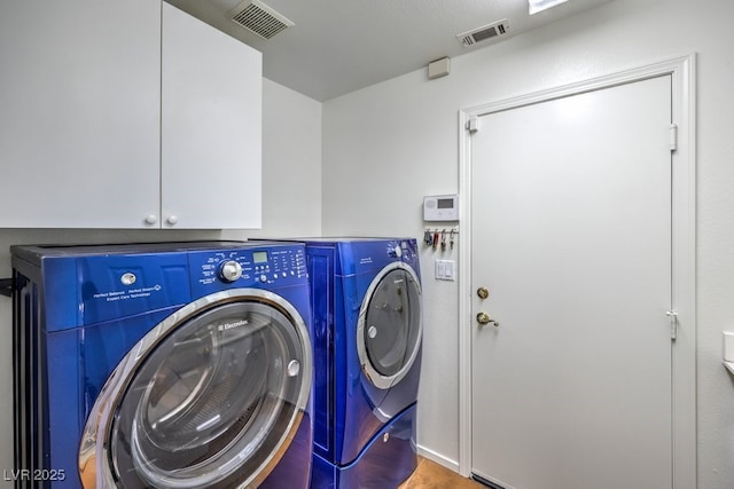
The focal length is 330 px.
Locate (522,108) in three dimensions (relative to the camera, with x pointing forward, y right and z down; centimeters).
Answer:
(177, 83, -73)

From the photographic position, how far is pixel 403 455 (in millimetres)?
1900

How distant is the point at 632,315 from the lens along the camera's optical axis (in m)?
1.50

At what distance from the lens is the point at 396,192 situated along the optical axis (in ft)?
7.41

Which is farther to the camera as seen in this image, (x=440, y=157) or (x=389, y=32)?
(x=440, y=157)

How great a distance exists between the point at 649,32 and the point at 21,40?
92.7 inches

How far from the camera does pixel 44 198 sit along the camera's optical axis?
1.05 meters

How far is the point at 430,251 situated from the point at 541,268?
64 centimetres

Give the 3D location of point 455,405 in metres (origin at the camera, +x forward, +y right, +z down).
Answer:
(2.02, 0.54, 0.99)

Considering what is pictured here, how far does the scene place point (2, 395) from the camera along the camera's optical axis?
1288 millimetres

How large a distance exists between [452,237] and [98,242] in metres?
1.83

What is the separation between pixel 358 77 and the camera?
2248mm

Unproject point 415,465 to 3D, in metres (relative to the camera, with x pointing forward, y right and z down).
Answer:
(2.02, 0.30, 1.36)

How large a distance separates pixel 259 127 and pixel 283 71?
79cm

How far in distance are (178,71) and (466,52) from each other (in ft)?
5.06

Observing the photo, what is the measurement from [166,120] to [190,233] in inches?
28.1

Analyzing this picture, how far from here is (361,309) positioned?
1544 millimetres

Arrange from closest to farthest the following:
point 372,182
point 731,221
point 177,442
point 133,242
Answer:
point 177,442 < point 731,221 < point 133,242 < point 372,182

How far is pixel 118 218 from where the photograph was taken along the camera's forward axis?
1.19 m

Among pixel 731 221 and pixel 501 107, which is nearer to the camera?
pixel 731 221

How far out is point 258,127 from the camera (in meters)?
1.59

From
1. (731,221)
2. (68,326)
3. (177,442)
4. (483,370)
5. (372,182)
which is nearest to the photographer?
(68,326)

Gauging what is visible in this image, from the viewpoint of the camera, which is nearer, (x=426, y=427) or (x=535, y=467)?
(x=535, y=467)
